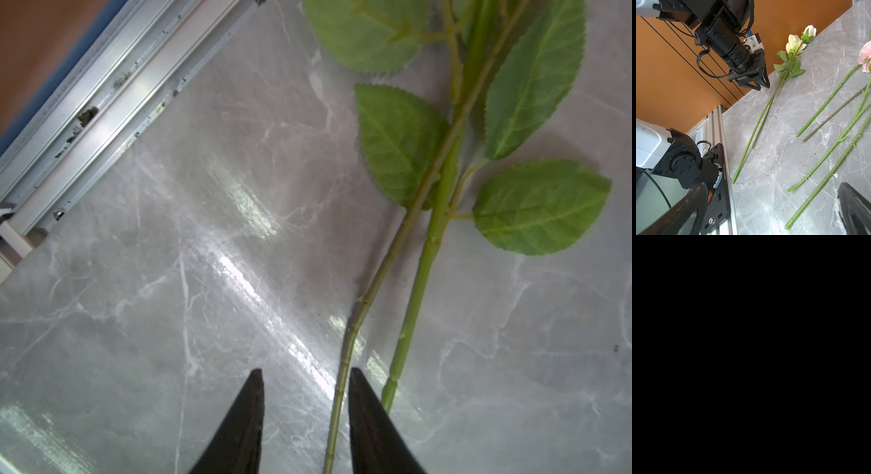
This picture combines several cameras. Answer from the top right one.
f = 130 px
The loose stems at pixel (829,100) sits 26 cm from the gripper's fingertips.
